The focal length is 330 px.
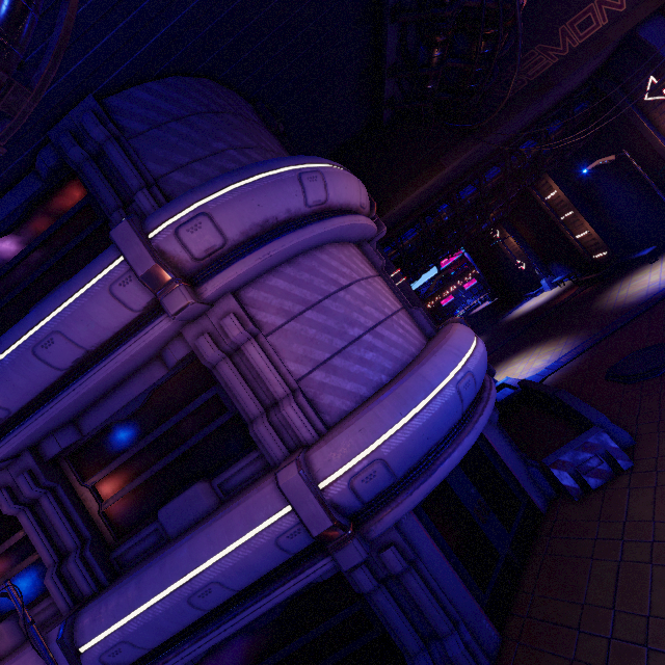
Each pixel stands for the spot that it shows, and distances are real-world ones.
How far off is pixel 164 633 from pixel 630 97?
78.0 feet

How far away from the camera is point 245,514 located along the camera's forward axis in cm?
509

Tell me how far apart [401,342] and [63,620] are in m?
7.51

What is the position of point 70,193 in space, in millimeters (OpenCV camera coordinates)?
(-5431, -2871, 6883)

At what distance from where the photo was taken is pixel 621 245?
67.8ft

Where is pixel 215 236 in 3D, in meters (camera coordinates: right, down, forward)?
(-1.90, -1.56, 5.41)

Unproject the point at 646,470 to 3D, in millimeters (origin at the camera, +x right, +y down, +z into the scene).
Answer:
(6532, 2861, 6910)

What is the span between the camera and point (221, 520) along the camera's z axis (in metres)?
5.23

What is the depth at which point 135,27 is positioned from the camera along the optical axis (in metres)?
6.11

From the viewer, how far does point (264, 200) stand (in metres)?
5.64

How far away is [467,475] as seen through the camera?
7.12 m

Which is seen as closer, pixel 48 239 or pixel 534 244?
pixel 48 239

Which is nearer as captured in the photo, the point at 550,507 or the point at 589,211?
the point at 550,507

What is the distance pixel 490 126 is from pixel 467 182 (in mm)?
3638

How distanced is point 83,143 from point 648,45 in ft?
63.8

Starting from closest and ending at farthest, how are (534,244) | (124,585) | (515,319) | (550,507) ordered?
(124,585)
(550,507)
(515,319)
(534,244)

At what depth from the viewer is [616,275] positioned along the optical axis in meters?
19.9

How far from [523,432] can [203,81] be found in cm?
1344

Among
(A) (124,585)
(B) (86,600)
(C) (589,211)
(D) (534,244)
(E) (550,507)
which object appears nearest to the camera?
(A) (124,585)

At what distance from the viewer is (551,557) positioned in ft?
21.5

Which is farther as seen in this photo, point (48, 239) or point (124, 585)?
point (48, 239)

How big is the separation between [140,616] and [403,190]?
1427 cm

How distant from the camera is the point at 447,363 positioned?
19.3 ft
